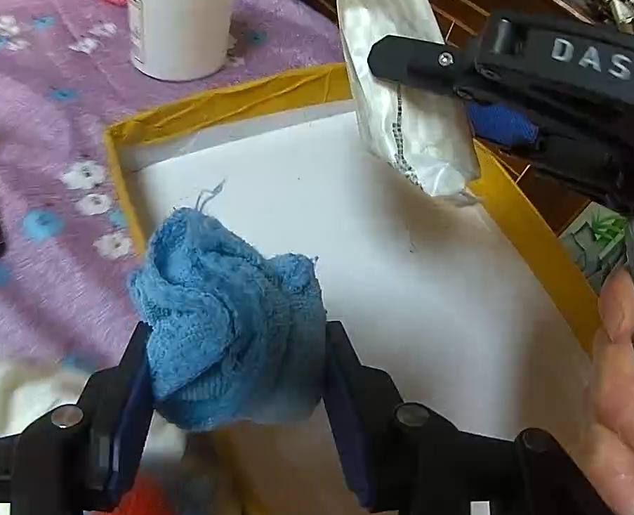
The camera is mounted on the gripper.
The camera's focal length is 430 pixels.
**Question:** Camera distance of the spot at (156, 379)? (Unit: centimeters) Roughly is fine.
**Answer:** In this image, the depth of the spot at (156, 379) is roughly 9 centimeters.

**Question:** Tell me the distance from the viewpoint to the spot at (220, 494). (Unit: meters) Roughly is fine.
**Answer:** The depth of the spot at (220, 494) is 0.16 meters.

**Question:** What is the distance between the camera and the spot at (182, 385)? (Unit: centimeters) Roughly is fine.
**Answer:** Along the camera's viewing axis, the spot at (182, 385) is 9 centimeters out.

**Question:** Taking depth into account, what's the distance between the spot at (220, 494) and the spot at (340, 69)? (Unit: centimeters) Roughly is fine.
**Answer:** Between the spot at (220, 494) and the spot at (340, 69), the distance is 29 centimeters.

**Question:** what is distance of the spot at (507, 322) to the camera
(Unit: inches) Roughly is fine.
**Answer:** Measured from the camera, the spot at (507, 322) is 10 inches away.

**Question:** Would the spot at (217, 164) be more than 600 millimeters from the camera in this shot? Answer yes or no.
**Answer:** no

